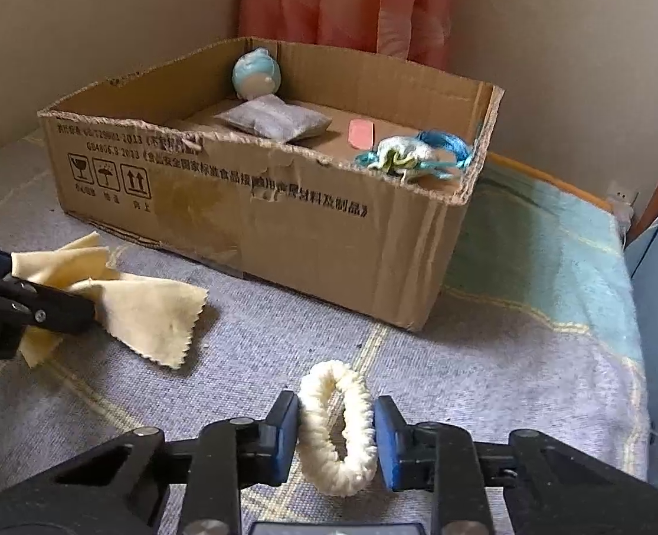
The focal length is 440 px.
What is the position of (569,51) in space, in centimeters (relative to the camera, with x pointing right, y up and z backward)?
(56.0, 52.6, -83.6)

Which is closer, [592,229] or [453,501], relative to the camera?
[453,501]

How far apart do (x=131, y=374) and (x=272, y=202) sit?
101 millimetres

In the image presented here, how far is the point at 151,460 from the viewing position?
76mm

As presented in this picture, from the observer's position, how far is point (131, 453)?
76 millimetres

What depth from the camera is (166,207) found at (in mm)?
224

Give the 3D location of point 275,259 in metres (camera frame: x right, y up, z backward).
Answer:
(-0.026, 0.004, -0.215)

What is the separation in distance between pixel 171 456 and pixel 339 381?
0.074 meters

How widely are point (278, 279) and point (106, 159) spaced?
0.120 m

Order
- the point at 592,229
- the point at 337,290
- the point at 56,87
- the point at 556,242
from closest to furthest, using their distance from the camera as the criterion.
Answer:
the point at 337,290 → the point at 556,242 → the point at 592,229 → the point at 56,87

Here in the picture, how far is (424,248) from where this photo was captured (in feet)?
0.580

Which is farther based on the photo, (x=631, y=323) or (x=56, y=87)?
(x=56, y=87)

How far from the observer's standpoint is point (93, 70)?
450mm

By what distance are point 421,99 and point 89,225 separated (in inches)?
11.67

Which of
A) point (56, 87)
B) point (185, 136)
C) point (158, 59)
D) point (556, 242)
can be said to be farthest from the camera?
point (158, 59)

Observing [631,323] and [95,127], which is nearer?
[95,127]

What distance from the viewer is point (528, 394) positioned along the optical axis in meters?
0.189

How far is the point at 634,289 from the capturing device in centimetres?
79.6

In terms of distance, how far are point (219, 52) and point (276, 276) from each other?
0.267 metres

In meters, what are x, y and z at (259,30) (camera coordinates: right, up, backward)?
(-0.120, 0.410, -0.673)

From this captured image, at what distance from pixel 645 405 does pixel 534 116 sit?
961mm

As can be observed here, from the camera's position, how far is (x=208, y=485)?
6.8cm

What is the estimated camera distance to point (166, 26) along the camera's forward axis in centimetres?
53.9
